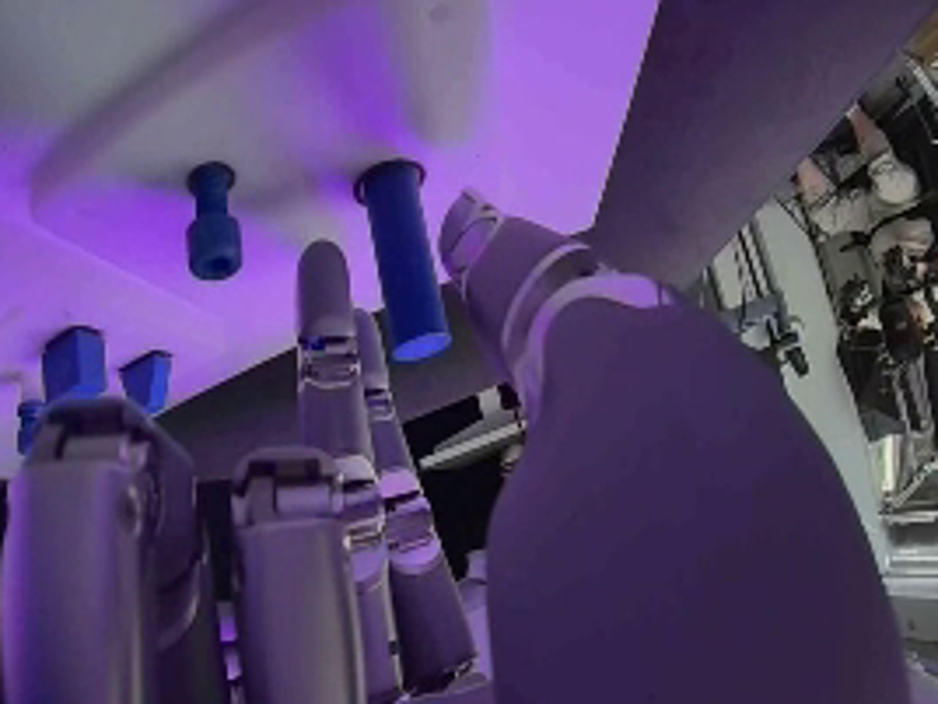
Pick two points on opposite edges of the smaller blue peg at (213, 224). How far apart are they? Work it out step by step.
Physical span ≈ 2.3 cm
Edges: (213, 162), (213, 281)
Apparent span = 281 − 162 = 119 px
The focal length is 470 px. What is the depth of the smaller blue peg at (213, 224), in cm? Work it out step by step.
Distance = focal length × physical span / apparent span = 470 × 2.3 / 119 = 9.1 cm
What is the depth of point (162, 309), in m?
0.13
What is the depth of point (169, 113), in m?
0.07
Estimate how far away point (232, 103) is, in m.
0.08
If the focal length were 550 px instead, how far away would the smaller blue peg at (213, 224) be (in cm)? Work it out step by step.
Distance = focal length × physical span / apparent span = 550 × 2.3 / 119 = 10.6 cm
